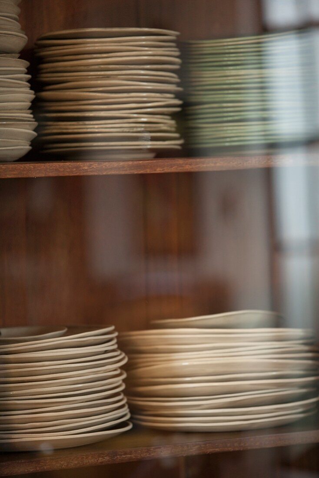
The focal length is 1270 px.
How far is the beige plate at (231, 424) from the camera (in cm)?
207.7
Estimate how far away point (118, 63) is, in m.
2.08
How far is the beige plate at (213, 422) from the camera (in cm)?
207.8
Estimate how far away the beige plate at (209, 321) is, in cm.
211.1
